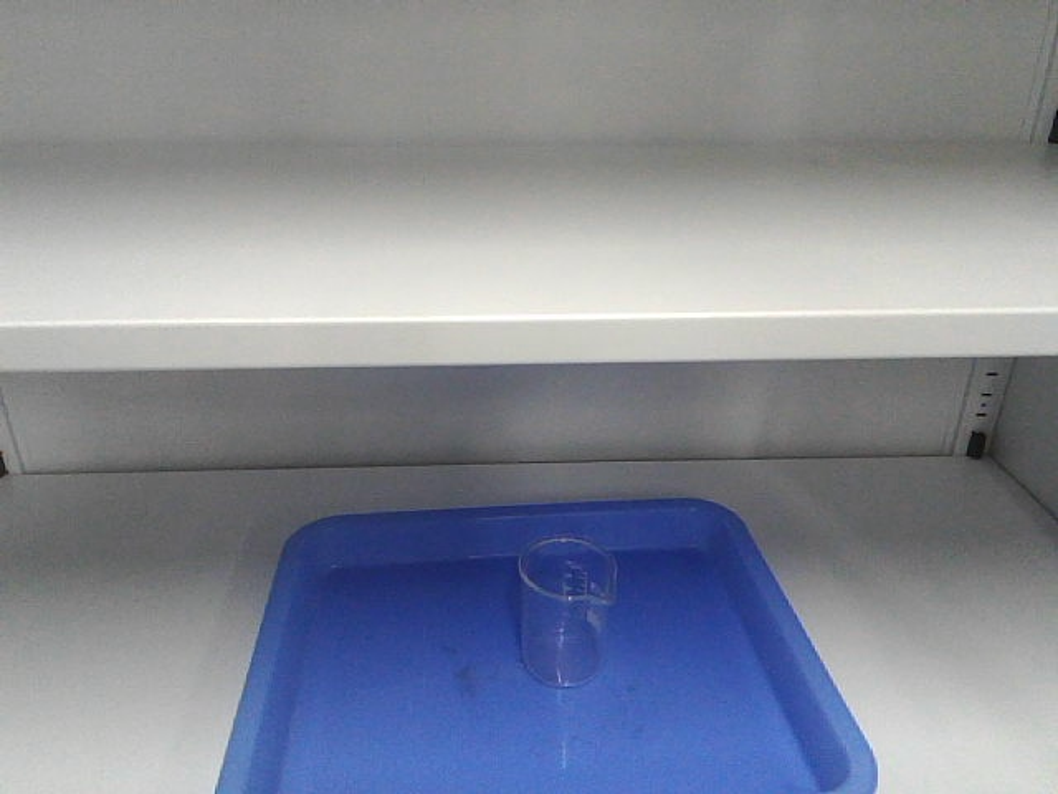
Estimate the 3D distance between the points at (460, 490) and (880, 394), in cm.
38.7
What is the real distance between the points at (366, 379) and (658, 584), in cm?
30.2
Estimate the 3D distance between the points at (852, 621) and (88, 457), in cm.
63.8
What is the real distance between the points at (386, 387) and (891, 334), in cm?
47.8
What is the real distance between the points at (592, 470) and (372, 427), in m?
0.199
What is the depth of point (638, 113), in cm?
62.0
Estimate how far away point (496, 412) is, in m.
0.724
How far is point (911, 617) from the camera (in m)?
0.556
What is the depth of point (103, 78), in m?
0.587
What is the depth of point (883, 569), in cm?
60.4
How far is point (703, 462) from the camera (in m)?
0.732
